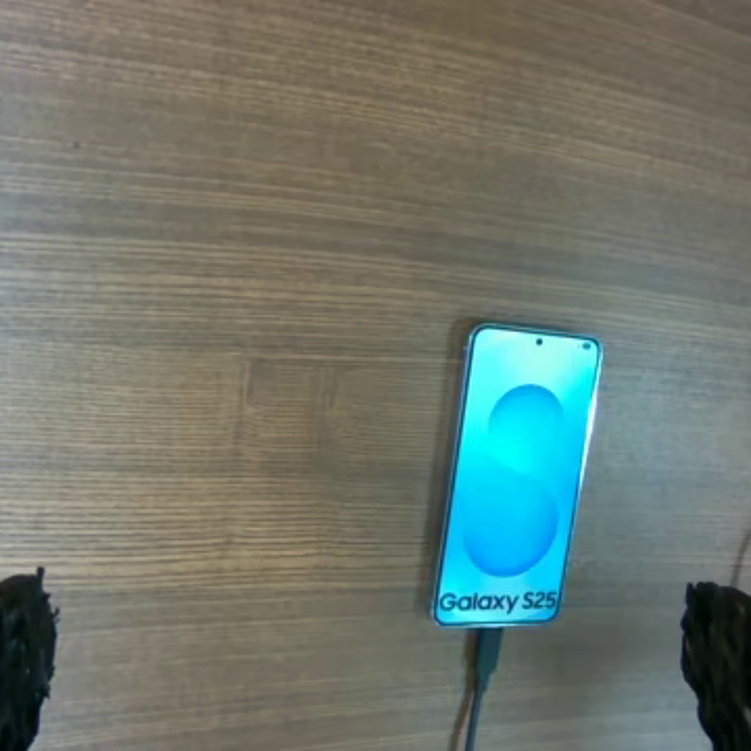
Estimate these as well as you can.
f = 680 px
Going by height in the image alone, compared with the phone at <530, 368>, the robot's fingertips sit lower.
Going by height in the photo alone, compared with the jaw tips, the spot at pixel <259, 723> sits lower.
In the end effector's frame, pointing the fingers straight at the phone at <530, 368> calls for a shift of 7.1 centimeters to the right and 6.4 centimeters down.
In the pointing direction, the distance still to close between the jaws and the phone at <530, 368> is 21.7 centimeters.
